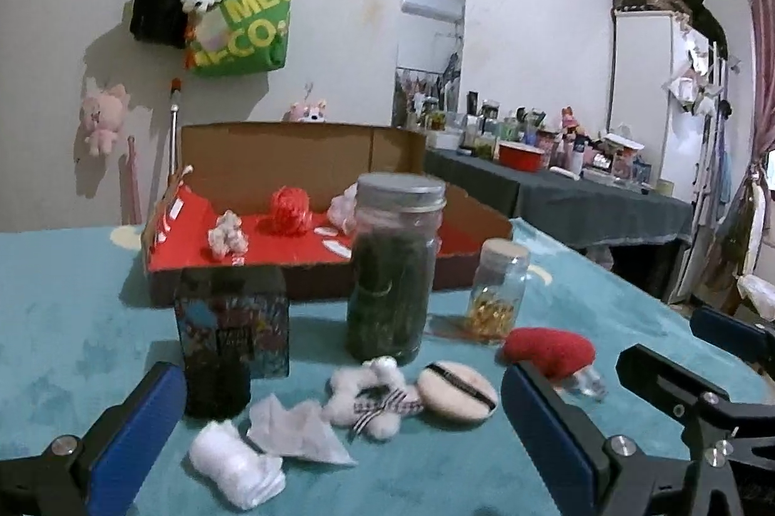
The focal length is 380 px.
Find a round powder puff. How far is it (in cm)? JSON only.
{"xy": [457, 393], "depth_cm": 21.4}
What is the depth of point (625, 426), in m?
0.188
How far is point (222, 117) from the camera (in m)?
1.253
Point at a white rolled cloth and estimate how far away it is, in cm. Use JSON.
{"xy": [236, 470], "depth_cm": 14.9}
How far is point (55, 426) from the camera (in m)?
0.161
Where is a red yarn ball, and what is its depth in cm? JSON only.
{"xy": [288, 209], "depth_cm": 45.5}
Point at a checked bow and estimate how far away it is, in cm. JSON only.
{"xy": [381, 405], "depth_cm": 20.2}
